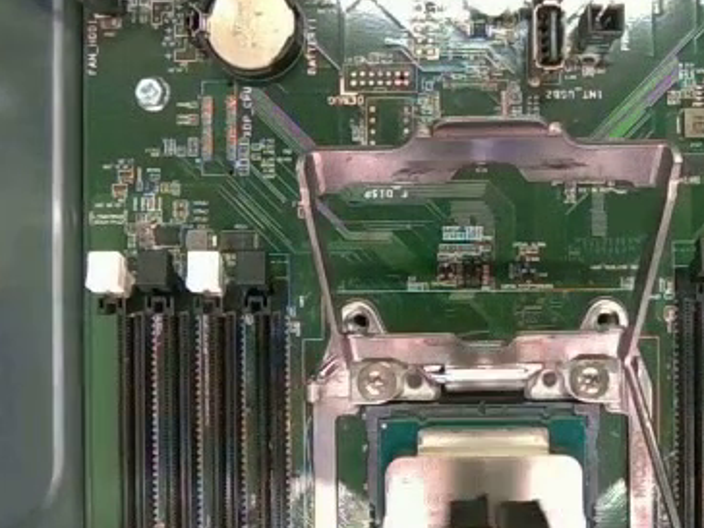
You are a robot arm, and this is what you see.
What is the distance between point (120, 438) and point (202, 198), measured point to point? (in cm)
I get 5.7 cm.

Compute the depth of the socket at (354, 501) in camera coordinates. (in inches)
6.9 in.

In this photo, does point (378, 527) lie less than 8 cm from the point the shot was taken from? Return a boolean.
False

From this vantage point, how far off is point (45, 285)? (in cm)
About 17.4 cm.

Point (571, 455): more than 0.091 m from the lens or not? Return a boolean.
True

